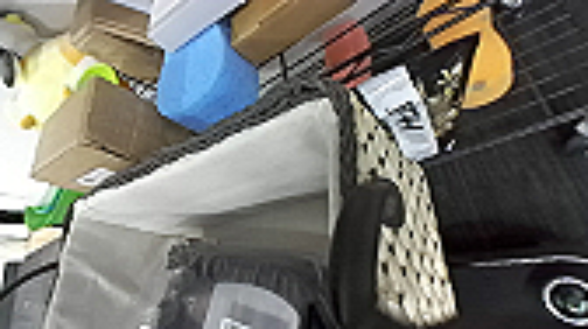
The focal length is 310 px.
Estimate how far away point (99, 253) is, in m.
0.387
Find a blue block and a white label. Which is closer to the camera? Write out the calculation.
Blue block: at (208, 82), depth ≈ 32.9 cm
White label: at (390, 89), depth ≈ 40.3 cm
Comparison: 32.9 < 40.3
Closer: blue block
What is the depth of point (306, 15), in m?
0.315
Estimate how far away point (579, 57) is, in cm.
57.2
